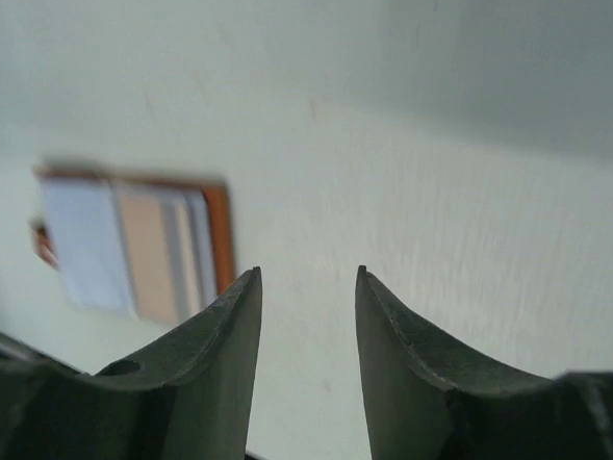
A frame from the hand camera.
- Tell me how far into the scene point [177, 189] sits, measured from the camera. Report lengths in centimetres. A rough figure will do. Digits only.
= 26
- Give the depth of point [413, 146] relative to the camera. Report lengths in centimetres. A rough figure will do. Digits only.
= 20
- Between point [312, 322] and point [413, 146], how far is it in centimetres? A rough figure will do. Digits only.
= 12
- Work out how far point [84, 194] is from the camera's viewpoint. Report lengths in centimetres. A rough figure will do. Digits only.
= 29
